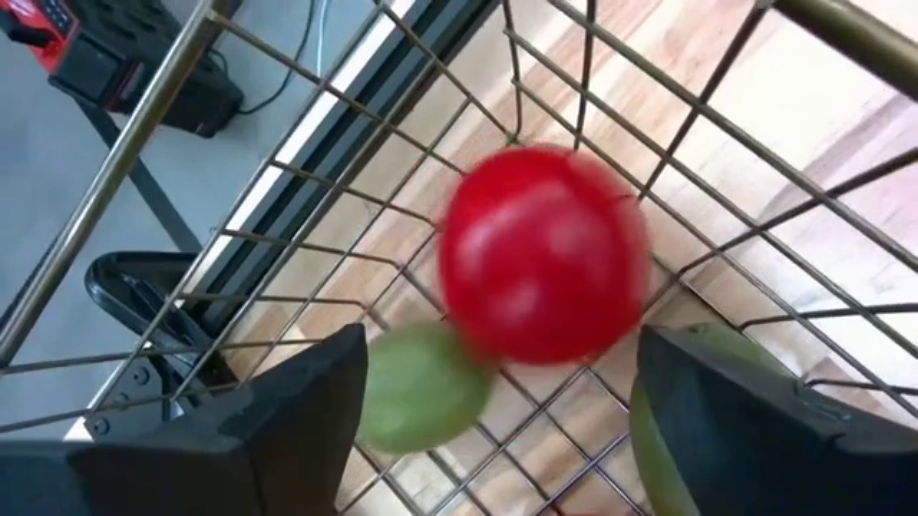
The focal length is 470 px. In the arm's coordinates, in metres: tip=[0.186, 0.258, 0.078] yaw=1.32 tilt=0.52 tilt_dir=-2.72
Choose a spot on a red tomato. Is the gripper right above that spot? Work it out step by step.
Red tomato: pixel (542, 242)
Where the gripper would land: (522, 335)
Offset right in the image ≈ 0.007 m
Offset up in the image ≈ 0.024 m
Image right, in the arm's axes = (cos(yaw), sin(yaw)) = (cos(1.32), sin(1.32)) = (0.248, 0.969)
Image up, in the arm's axes = (-sin(yaw), cos(yaw)) = (-0.969, 0.248)
Move = offset right × image right + offset up × image up = 0.007 × (0.248, 0.969) + 0.024 × (-0.969, 0.248) = (-0.022, 0.013) m
New position = tip + move = (0.186, 0.258) + (-0.022, 0.013) = (0.164, 0.271) m
Distance to move = √((-0.022)² + 0.013²) = 0.026 m
Lined up (within 0.02 m)? 0.026 ≥ 0.02, so no
